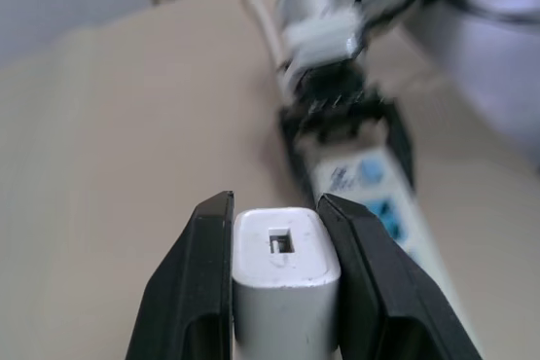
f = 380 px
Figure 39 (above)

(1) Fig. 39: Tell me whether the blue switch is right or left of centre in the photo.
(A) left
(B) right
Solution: B
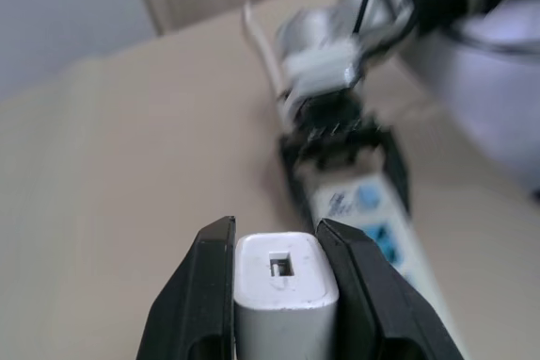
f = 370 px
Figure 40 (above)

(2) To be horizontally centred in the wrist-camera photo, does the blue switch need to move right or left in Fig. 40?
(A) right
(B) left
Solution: B
